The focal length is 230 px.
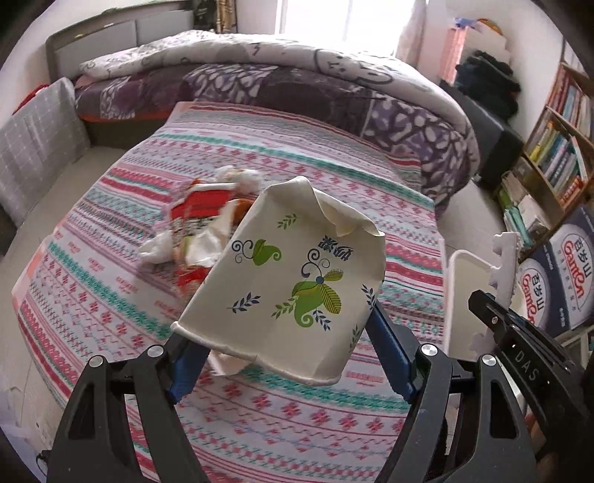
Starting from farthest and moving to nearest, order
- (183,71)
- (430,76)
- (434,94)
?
(430,76), (183,71), (434,94)

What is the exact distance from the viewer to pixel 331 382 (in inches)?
3.29

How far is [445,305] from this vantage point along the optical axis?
24.3 cm

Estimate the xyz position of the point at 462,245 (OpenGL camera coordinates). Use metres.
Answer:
(0.621, 0.005, -0.669)

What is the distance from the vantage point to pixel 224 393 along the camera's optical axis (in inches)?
6.80

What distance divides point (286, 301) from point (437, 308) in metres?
0.239

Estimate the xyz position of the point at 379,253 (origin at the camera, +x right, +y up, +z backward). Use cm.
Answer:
(4.0, -0.3, -10.1)

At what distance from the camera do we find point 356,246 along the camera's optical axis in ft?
0.331

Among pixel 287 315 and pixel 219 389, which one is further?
pixel 219 389

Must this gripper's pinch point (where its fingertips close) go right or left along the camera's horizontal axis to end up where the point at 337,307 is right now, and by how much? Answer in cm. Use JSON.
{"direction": "right", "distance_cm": 1.9}

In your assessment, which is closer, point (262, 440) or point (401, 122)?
point (262, 440)

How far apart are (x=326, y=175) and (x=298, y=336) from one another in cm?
30.1

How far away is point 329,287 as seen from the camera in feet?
0.317

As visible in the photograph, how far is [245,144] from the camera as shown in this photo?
0.367 meters

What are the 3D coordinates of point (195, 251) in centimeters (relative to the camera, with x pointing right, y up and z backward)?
(-8.7, -0.5, -19.1)

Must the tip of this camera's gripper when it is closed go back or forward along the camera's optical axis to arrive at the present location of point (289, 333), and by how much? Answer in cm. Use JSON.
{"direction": "back", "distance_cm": 4.3}

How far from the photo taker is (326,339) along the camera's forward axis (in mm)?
88

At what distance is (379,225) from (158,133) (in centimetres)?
48.0

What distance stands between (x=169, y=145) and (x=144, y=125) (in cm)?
49.1

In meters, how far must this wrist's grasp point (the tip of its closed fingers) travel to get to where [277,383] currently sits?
0.108

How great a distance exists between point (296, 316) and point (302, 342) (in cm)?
1.1

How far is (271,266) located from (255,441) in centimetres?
17.9

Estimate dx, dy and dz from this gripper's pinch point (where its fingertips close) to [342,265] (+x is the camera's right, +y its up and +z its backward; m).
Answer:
(0.023, 0.026, 0.030)

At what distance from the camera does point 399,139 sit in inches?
17.15

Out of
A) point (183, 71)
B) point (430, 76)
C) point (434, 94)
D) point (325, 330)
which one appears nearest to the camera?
point (325, 330)

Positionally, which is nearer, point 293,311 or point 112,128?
point 293,311

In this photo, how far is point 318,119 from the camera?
0.465 metres
